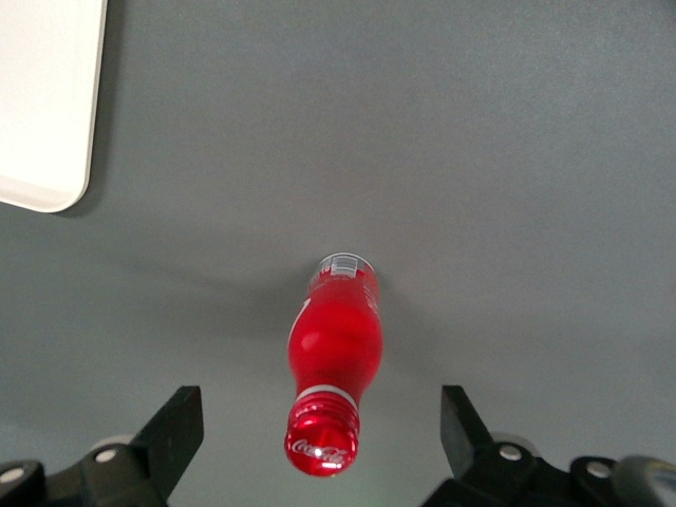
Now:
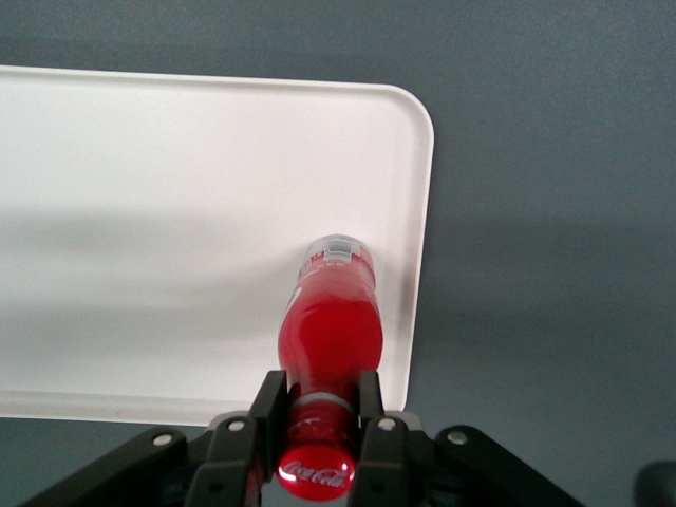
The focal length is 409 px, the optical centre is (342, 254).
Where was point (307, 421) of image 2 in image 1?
moved
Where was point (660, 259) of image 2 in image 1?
[371, 85]
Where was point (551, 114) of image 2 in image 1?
out of view
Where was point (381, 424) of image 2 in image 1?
on the gripper
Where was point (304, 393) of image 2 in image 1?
moved
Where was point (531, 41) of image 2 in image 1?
out of view
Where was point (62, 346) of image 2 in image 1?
out of view
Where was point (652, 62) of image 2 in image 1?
out of view
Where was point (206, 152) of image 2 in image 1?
out of view
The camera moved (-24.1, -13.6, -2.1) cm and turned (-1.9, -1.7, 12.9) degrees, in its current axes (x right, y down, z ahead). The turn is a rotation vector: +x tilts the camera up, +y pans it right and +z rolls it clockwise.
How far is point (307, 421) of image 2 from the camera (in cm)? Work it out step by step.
Match in image 1: it moved, so can't triangulate
Depth by eye: about 13.1 cm
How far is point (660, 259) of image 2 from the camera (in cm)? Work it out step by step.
Match in image 1: (371, 85)
Lens distortion: small
Corrected for the turn = (371, 85) rotated by (1.9, 1.7, -12.9) degrees = (343, 65)
Shift in x = 343 - 660 = -317 px
Pixels from centre = 343 - 342 = 1 px
Depth = (focal length * move right - pixels from centre * move ahead) / shift = (409 * (-24.1) - 1 * (-2.1)) / (-317) = (-9856.9 - (-2.1)) / (-317) = -9854.8 / (-317) = 31.1 cm
